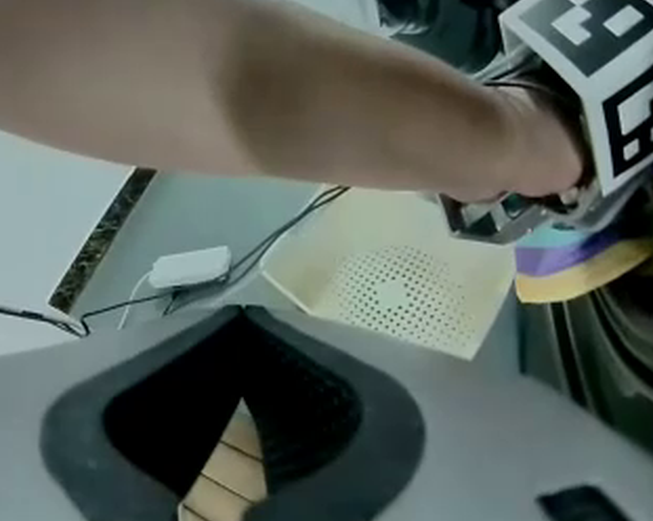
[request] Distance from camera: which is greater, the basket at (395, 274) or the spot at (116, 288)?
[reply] the spot at (116, 288)
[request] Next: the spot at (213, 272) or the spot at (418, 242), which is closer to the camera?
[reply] the spot at (418, 242)
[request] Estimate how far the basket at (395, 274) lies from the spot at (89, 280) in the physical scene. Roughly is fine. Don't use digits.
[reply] forty-one inches
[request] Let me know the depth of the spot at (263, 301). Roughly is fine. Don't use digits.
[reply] twenty-nine inches
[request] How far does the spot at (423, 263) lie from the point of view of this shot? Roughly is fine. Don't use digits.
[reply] twenty-six inches
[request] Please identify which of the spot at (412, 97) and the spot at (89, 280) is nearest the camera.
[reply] the spot at (412, 97)
